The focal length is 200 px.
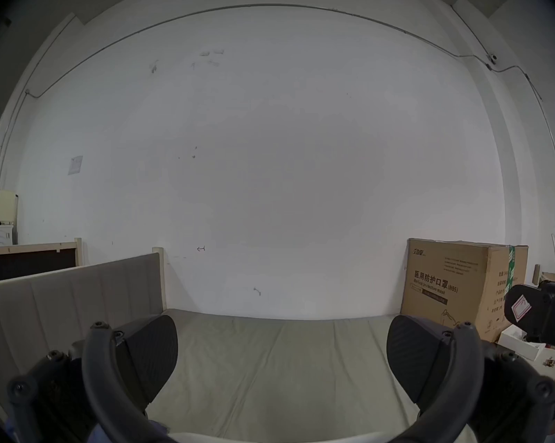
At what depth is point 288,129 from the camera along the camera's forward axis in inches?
42.66

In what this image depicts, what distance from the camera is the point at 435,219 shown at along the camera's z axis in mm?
1059

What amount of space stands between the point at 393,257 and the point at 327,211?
0.513 m

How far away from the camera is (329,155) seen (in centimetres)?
107.7

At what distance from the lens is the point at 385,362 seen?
1.854 feet

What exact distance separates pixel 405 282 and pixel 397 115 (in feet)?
3.721

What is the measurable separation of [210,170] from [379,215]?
1.020 meters

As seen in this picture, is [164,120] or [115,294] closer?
[115,294]

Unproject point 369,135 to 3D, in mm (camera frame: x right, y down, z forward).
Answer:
(572, -542, 1076)

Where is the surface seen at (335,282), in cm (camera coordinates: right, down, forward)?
(33.0, 34.5, 105.2)

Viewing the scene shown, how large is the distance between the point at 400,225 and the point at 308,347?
880mm

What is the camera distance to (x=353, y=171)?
3.520ft

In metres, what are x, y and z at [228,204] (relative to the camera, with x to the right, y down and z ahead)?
(-0.272, -0.096, 1.073)

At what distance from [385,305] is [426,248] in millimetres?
437

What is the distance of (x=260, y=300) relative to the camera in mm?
1050

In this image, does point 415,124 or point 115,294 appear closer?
point 115,294

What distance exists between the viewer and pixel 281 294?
3.449ft

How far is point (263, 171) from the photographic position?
107.7cm

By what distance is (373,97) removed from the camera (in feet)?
3.547

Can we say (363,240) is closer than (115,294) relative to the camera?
No

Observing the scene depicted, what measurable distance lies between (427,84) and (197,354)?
7.711ft
